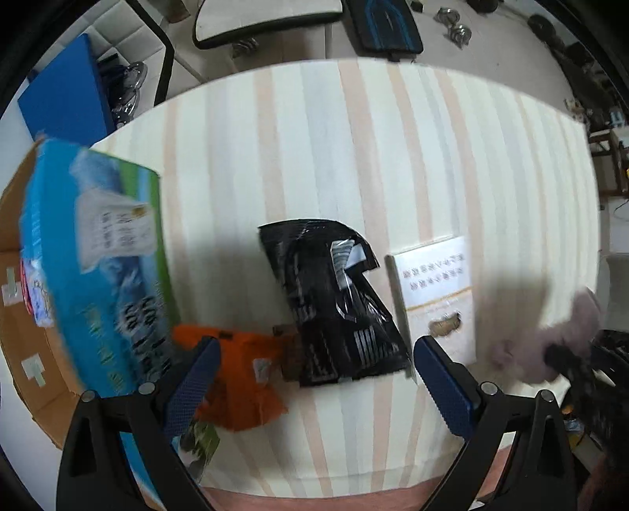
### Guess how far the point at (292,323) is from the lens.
0.163 m.

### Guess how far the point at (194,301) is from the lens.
0.161 m.

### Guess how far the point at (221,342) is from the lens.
0.135 m.

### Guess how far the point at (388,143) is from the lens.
0.140 m.

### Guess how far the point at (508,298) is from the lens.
0.156 m.

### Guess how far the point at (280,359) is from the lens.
0.159 m.

